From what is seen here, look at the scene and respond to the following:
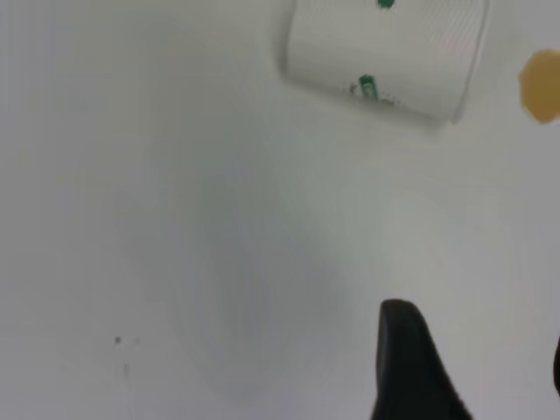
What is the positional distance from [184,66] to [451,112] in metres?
0.206

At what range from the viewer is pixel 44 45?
43.0 centimetres

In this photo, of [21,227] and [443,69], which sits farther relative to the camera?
[21,227]

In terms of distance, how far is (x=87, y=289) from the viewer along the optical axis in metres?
0.412

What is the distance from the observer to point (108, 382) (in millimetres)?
405

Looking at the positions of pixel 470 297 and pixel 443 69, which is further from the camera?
pixel 470 297

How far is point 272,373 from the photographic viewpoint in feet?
1.311

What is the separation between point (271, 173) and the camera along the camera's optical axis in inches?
16.22

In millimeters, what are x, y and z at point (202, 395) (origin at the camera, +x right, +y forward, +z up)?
(-62, 401, -133)

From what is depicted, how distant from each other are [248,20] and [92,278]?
234mm

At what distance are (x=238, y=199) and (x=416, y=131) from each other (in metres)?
0.145

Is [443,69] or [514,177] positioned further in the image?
[514,177]

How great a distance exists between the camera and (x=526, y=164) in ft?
1.324

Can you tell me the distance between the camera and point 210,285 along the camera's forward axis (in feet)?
1.336

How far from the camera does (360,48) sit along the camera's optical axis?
35.5 centimetres

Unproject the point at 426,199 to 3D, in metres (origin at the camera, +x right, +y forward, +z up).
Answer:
(0.106, 0.405, 0.013)

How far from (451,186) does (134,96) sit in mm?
254

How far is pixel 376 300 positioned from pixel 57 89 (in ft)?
0.976

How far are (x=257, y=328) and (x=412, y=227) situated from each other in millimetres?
139

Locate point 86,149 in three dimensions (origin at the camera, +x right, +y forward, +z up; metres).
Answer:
(-0.156, 0.421, 0.053)

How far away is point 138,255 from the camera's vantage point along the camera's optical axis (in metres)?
0.412
